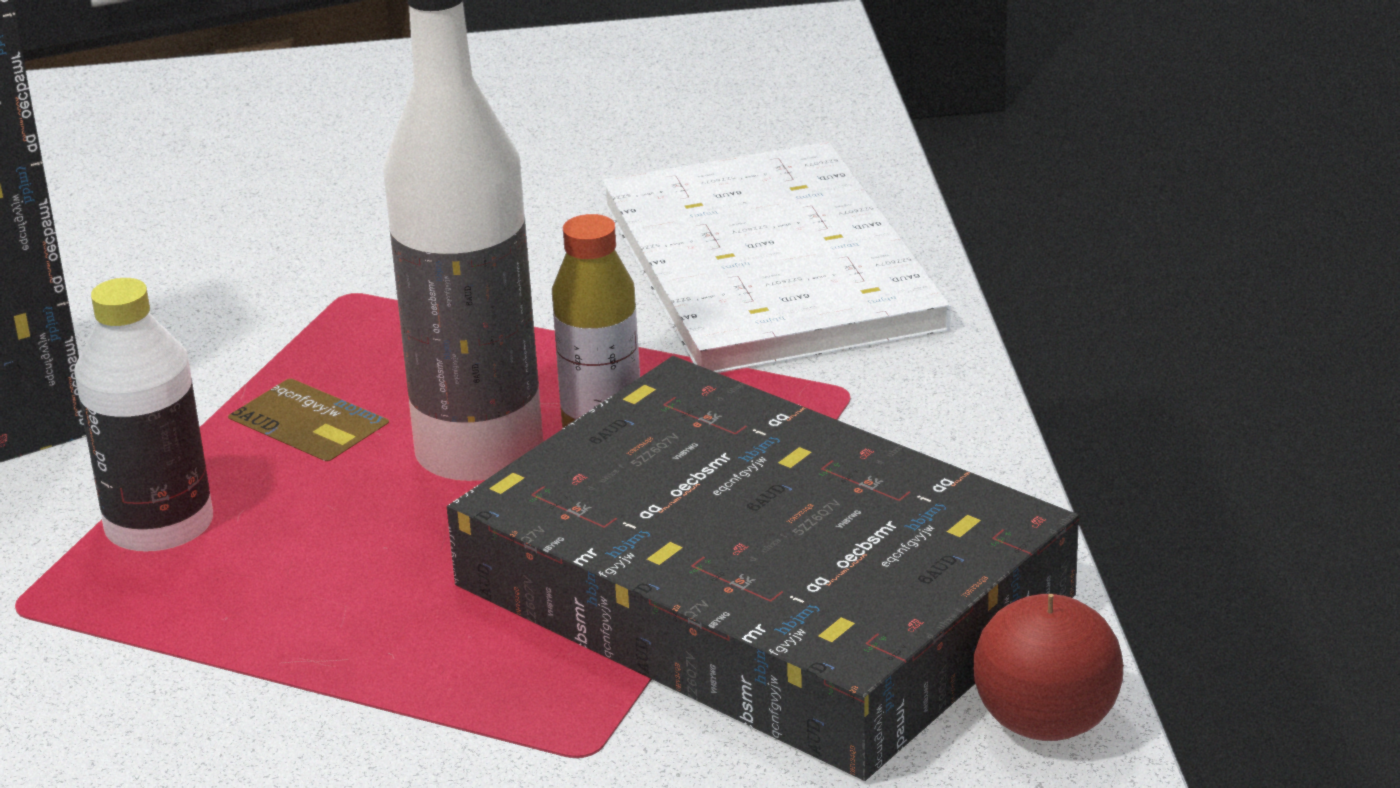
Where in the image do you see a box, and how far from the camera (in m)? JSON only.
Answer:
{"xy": [762, 559], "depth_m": 1.418}

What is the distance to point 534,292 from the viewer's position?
1.77m

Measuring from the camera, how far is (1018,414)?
162.8cm

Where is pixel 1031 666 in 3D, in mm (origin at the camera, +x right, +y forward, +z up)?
(161, 1333, -132)

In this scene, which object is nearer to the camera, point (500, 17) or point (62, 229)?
point (62, 229)

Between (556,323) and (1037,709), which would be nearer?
(1037,709)

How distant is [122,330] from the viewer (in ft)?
4.87

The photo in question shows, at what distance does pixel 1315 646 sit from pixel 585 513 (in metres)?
1.22

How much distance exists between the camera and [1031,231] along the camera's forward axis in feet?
10.42

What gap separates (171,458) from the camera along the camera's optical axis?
4.969ft

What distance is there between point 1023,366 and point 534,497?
151.8cm

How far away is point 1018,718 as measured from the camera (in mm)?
1344

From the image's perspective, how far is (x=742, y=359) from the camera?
1.68m

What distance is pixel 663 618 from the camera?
1393mm

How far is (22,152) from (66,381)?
15.1 cm

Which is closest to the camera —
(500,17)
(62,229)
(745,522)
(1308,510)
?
(745,522)

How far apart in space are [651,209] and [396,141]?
345 millimetres

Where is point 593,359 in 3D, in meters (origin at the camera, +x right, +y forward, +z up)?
(-0.061, 1.584, 0.020)
